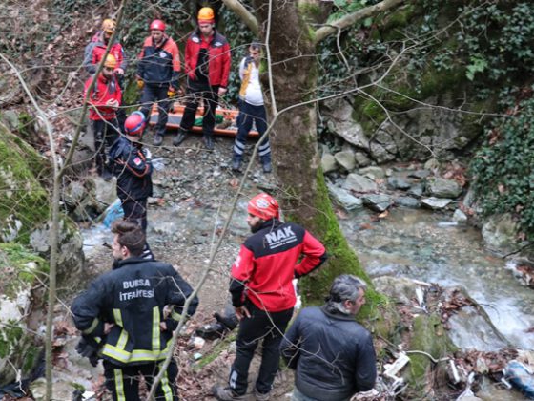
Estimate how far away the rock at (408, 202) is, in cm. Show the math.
Opposite edges: (394, 198), (420, 204)
Actual size ~ 40.9 cm
Size in the image = sqrt((420 - 394)**2 + (204 - 198)**2) = 27 px
Focal length ~ 620 px
Depth = focal length * actual size / size in the image = 620 * 40.9 / 27 = 939.2 cm
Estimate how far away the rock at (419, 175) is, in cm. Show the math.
Opposite edges: (408, 174), (430, 173)
Actual size ~ 34.4 cm
Size in the image = sqrt((430 - 408)**2 + (174 - 173)**2) = 22 px
Depth = focal length * actual size / size in the image = 620 * 34.4 / 22 = 969.5 cm
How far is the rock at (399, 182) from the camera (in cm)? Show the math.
Opposite edges: (387, 181), (411, 184)
Actual size ~ 39.3 cm
Size in the image = sqrt((411 - 387)**2 + (184 - 181)**2) = 24 px
Depth = focal length * actual size / size in the image = 620 * 39.3 / 24 = 1015.2 cm
